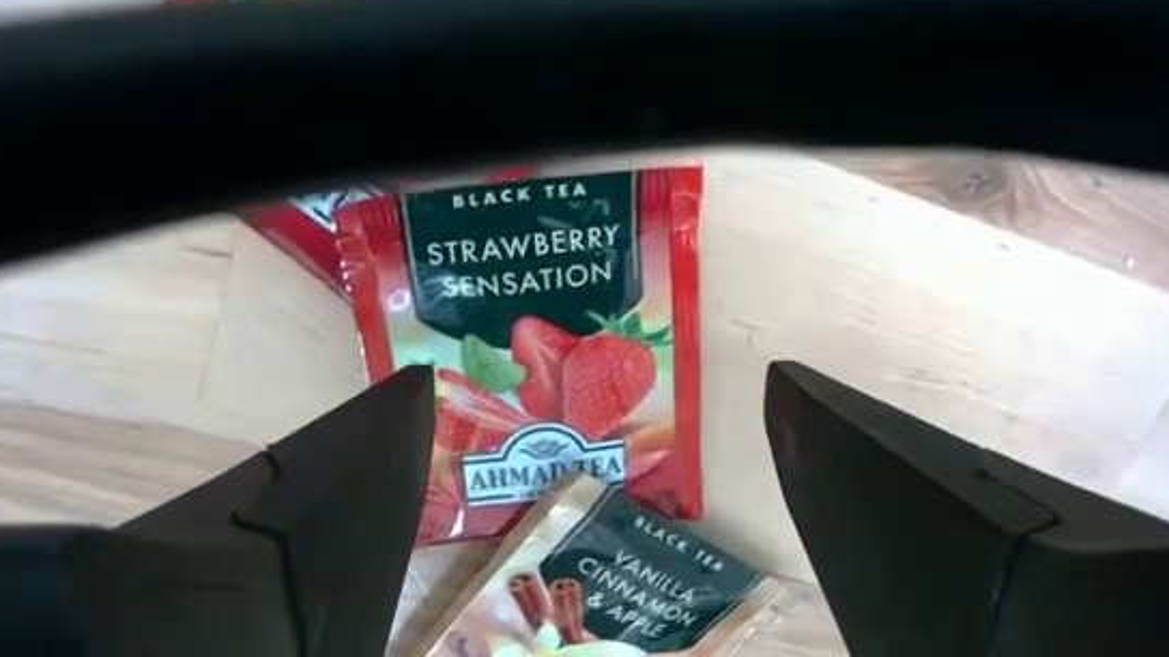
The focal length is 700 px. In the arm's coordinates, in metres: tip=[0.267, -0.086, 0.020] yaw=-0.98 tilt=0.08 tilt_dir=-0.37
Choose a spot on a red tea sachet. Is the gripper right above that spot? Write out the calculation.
Red tea sachet: at (549, 323)
Going straight down, the gripper lands at: (582, 326)
Gap right in the picture ≈ -0.007 m
Gap up in the picture ≈ 0.001 m
Picture right, in the arm's axes = (cos(yaw), sin(yaw)) = (cos(-0.98), sin(-0.98)) = (0.557, -0.830)
Picture up, in the arm's axes = (-sin(yaw), cos(yaw)) = (0.830, 0.557)
Move = gap right × picture right + gap up × picture up = -0.007 × (0.557, -0.830) + 0.001 × (0.830, 0.557) = (-0.003, 0.006) m
Goal = tip + move = (0.267, -0.086) + (-0.003, 0.006) = (0.264, -0.080) m
Distance to move = √((-0.003)² + 0.006²) = 0.007 m
Lined up (within 0.02 m)? 0.007 < 0.02, so yes
